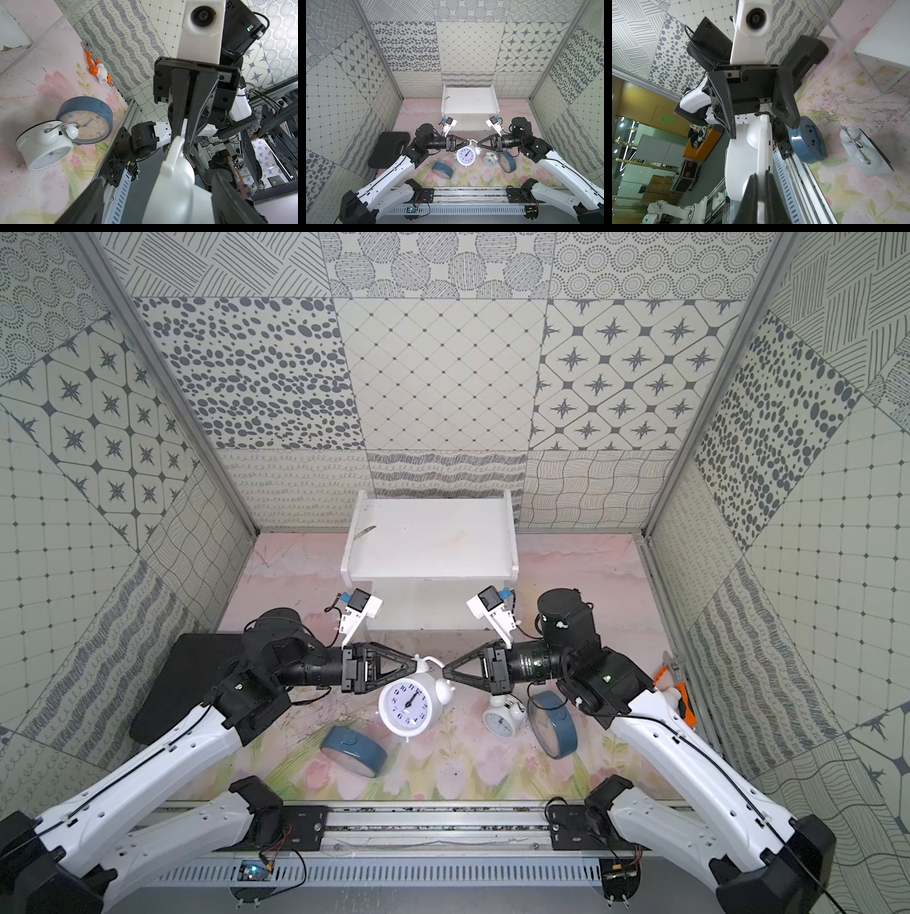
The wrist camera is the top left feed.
Q1. Does the small white clock seen at (45,148) lie on the left-hand or right-hand side of the gripper? Tell me briefly.
A1. Left, as far as I can tell.

Q2. So how far away from us is the small white clock seen at (45,148) in this picture, in m? Tell me briefly.
A2. 0.267 metres, roughly.

